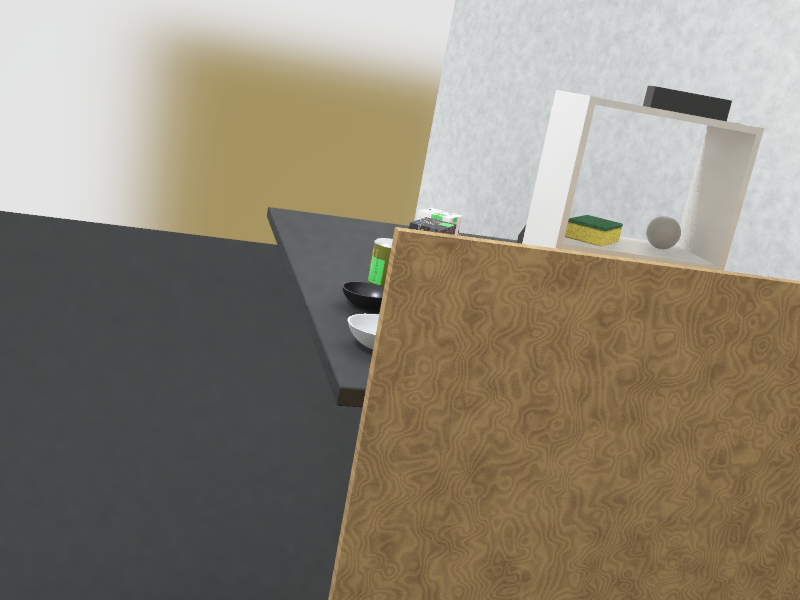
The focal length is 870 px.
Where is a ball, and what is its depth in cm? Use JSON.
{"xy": [663, 232], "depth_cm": 143.8}
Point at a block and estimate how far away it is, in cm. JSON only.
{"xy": [687, 103], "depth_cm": 137.9}
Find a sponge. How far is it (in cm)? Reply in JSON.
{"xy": [593, 230], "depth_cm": 138.5}
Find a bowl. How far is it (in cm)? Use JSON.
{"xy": [365, 290], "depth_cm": 171.5}
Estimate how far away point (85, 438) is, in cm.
287.5
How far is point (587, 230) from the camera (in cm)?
139.0
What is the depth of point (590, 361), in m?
1.08
